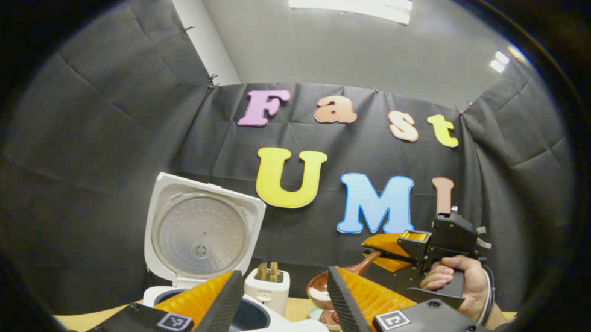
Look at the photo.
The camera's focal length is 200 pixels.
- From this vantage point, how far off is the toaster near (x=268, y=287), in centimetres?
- It's about 42.8 cm away.
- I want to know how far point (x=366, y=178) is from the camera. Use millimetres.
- Depth: 876 mm.
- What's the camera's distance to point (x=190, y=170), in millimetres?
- 930 mm.
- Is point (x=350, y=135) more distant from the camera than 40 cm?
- yes
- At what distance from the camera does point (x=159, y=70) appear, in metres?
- It's about 0.721 m away.
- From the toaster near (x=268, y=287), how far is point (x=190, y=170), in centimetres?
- Approximately 78.8 cm.
